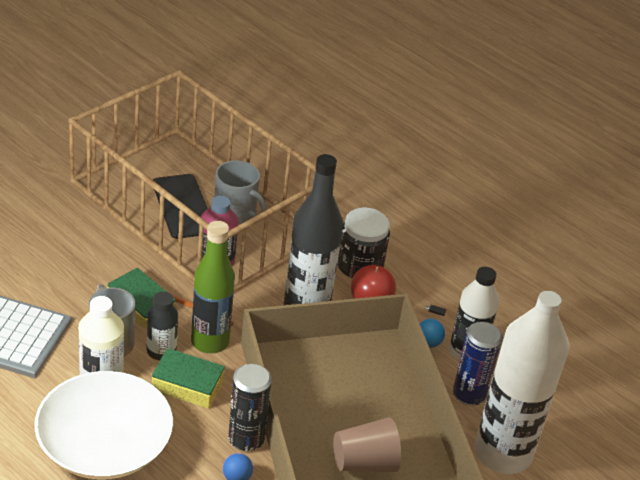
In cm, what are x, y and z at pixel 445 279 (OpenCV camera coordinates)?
(21.1, 6.6, 219.8)

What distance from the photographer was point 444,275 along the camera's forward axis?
220.5cm

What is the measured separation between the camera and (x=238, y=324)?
6.783 feet

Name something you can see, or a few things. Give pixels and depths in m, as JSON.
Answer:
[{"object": "can", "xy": [249, 407], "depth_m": 1.810}, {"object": "bottle", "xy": [315, 240], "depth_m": 1.968}]

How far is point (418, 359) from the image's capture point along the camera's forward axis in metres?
2.003

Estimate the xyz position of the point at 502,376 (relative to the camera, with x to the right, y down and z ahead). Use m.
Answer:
(0.250, 0.187, 1.796)

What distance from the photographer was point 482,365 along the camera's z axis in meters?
1.925

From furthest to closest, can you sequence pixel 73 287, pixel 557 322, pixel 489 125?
1. pixel 489 125
2. pixel 73 287
3. pixel 557 322

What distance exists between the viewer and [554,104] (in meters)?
2.624

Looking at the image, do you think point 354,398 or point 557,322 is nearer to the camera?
point 557,322

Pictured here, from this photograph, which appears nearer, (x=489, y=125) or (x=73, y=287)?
(x=73, y=287)

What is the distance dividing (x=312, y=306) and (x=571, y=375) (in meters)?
0.425

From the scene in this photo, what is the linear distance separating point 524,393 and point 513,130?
2.864ft

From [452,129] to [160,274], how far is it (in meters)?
0.700

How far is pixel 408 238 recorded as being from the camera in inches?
89.26

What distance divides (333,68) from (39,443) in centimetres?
113.7

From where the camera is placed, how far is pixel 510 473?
1896 millimetres

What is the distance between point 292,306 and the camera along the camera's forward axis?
2.003 meters
